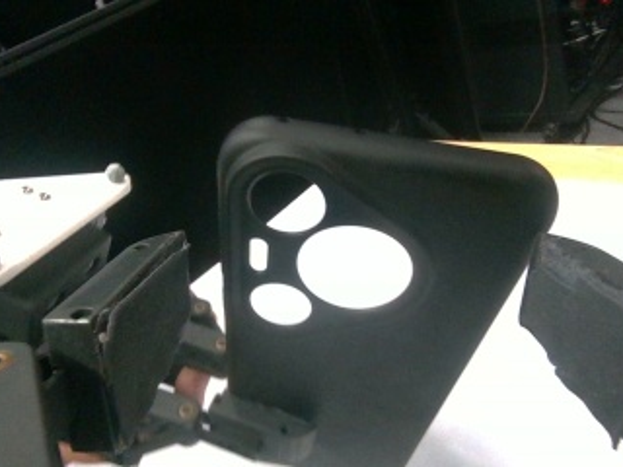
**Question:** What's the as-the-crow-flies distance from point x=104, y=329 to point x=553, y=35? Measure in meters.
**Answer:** 1.593

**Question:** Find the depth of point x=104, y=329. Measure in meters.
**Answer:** 0.064

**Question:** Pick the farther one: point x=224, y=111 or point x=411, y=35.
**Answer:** point x=411, y=35

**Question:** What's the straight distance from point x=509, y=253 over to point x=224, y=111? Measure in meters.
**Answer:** 1.135

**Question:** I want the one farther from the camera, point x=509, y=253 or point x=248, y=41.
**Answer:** point x=248, y=41

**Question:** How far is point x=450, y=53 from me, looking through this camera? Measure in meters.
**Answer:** 1.389

